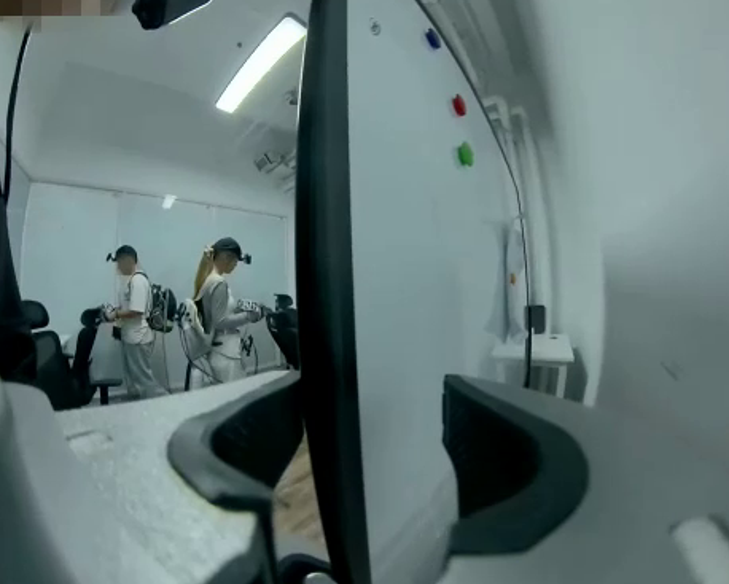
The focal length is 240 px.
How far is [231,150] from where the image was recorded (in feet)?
9.537

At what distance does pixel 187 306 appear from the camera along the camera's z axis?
130.1 cm

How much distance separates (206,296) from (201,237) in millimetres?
2031

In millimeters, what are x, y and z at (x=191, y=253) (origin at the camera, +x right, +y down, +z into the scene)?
(-2270, -440, 2738)

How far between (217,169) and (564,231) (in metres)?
4.245

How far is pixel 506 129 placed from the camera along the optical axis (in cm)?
174.6

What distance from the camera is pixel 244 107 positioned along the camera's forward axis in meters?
2.527

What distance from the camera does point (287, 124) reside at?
296.9 centimetres

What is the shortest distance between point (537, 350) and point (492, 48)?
8.704 ft

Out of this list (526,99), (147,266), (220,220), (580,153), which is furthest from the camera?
(220,220)

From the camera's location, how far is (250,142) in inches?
122.24

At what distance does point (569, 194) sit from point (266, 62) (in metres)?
2.639

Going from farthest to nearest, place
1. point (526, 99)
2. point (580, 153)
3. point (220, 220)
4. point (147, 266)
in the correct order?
1. point (220, 220)
2. point (147, 266)
3. point (526, 99)
4. point (580, 153)

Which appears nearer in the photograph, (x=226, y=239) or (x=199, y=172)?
(x=226, y=239)

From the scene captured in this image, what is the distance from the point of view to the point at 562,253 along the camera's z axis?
1759mm

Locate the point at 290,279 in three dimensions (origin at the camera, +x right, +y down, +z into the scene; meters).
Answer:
(-1.231, -0.196, 3.896)

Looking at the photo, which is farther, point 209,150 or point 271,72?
point 209,150

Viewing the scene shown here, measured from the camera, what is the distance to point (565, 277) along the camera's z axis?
1.759 m

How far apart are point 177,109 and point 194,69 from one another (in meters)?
0.702

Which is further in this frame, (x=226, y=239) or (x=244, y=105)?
(x=244, y=105)

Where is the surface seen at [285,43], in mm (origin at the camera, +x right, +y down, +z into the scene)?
(-550, -1626, 1052)

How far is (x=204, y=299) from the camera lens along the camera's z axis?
134.8cm

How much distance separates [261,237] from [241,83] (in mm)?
2349
